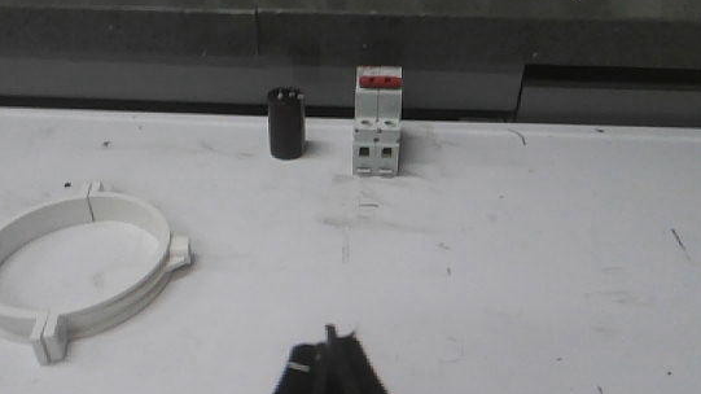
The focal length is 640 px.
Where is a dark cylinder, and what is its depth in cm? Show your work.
Position in the image: (285, 101)
Edge pixels: (285, 87), (287, 158)
Size in the image = √((287 - 285)² + (158 - 87)²) = 71 px
Actual size ≈ 5.7 cm
Distance from the camera = focal length · actual size / size in the image = 640 · 5.7 / 71 = 51.4 cm
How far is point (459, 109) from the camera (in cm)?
58.1
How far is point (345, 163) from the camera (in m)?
0.522
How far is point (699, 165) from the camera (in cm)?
51.2
